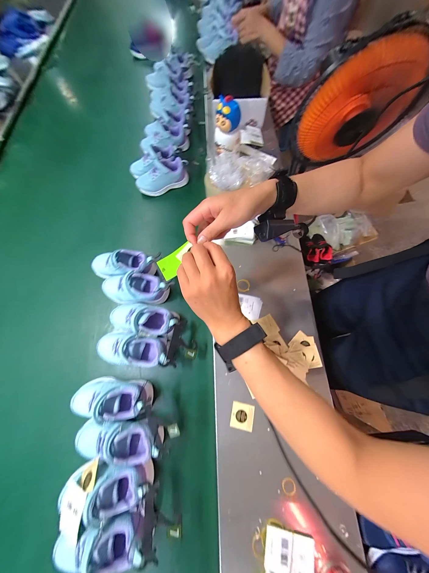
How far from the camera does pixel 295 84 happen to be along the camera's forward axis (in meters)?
0.758

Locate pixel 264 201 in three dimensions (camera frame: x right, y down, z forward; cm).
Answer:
(7.1, -12.2, 26.2)

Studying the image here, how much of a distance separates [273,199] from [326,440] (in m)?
0.296

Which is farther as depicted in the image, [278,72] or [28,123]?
[28,123]

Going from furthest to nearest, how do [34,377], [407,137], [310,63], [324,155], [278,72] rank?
[278,72] > [310,63] > [324,155] > [34,377] > [407,137]

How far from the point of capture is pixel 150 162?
0.585 m

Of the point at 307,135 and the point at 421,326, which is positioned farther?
the point at 307,135

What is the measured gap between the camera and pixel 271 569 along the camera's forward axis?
294 mm

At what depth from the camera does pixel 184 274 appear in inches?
9.08

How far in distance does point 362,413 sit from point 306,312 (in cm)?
72.7

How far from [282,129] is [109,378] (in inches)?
50.56

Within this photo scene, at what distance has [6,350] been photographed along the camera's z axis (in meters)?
0.491

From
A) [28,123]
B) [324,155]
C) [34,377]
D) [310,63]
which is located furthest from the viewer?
[28,123]

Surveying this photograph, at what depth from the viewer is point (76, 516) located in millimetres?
301

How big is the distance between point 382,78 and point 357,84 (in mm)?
61

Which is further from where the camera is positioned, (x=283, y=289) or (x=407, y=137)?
(x=283, y=289)

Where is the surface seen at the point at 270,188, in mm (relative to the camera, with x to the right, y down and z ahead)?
(80, -140, 259)

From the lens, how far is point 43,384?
509 millimetres

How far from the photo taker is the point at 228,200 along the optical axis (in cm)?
25.0

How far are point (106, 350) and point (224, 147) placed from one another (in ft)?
2.056

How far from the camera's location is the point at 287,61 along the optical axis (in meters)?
0.696

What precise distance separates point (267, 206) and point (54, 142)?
4.693 ft

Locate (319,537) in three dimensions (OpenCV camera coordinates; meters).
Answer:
(0.178, 0.426, 0.309)
